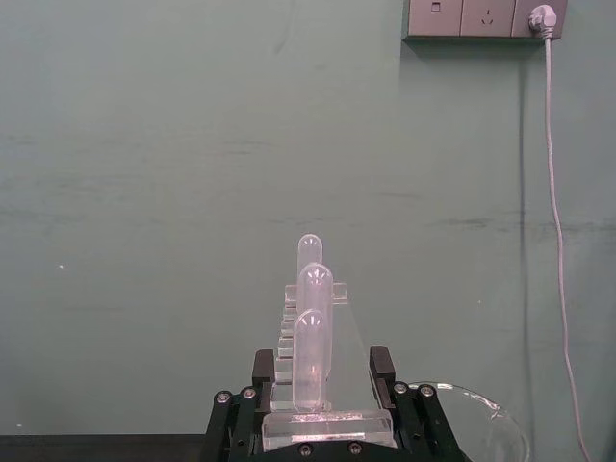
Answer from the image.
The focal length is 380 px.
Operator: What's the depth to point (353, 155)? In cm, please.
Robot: 67.9 centimeters.
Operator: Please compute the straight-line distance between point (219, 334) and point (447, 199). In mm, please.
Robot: approx 515 millimeters
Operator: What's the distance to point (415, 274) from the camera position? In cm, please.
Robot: It's about 73.7 centimeters away.
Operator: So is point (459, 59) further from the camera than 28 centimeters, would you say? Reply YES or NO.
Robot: YES.
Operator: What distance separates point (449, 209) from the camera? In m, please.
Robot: Maybe 0.703 meters.
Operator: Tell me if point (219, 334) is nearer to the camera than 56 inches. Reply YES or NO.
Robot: YES.
